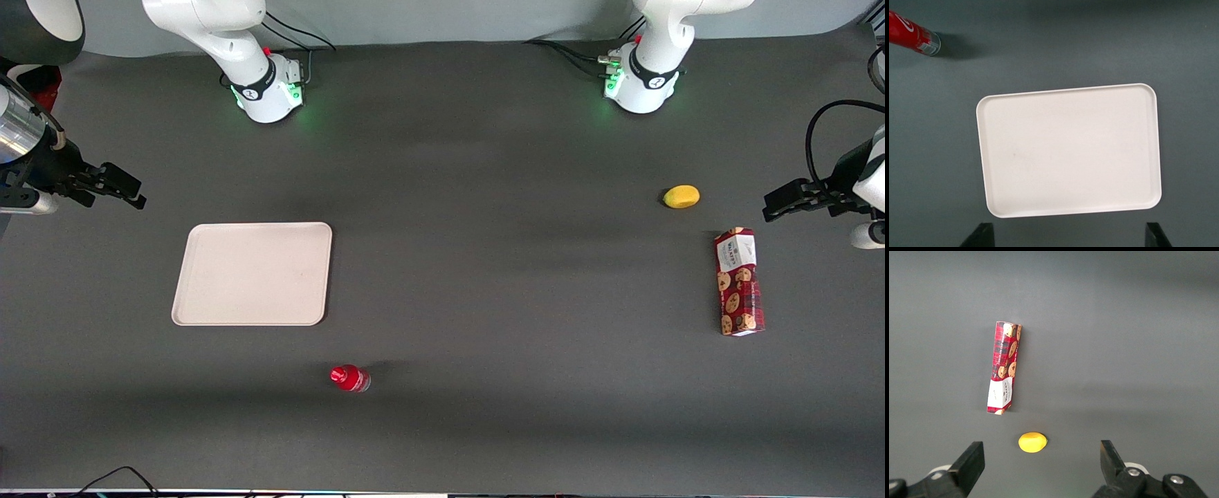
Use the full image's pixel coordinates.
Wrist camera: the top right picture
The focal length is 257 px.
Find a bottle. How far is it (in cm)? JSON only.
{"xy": [902, 29], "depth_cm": 44.4}
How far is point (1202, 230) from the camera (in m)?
0.56
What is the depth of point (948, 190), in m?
0.56
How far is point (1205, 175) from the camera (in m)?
0.55
